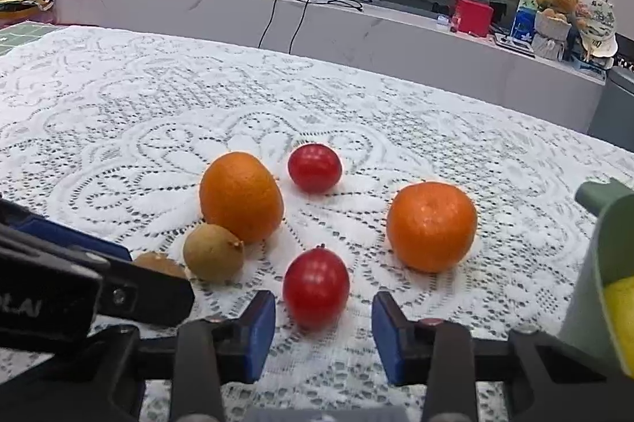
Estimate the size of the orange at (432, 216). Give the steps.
Actual size ~ 4.6 cm
Opposite edges: (420, 271), (440, 182)
Size in the image = sqrt((440 - 420)**2 + (271 - 182)**2) = 91 px
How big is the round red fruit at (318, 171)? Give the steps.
Actual size ~ 3.1 cm
Opposite edges: (296, 149), (333, 185)
Size in the image = sqrt((333 - 296)**2 + (185 - 149)**2) = 52 px
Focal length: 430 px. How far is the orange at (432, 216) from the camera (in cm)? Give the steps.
Distance = focal length * actual size / size in the image = 430 * 4.6 / 91 = 21.7 cm
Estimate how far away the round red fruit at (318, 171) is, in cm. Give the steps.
Distance = focal length * actual size / size in the image = 430 * 3.1 / 52 = 25.6 cm
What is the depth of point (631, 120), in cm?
110.8
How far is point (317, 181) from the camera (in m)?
0.256
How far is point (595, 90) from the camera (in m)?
1.297
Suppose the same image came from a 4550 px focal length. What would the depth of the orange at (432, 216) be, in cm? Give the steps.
Distance = focal length * actual size / size in the image = 4550 * 4.6 / 91 = 230.0 cm
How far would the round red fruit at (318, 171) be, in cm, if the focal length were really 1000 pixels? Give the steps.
Distance = focal length * actual size / size in the image = 1000 * 3.1 / 52 = 59.6 cm
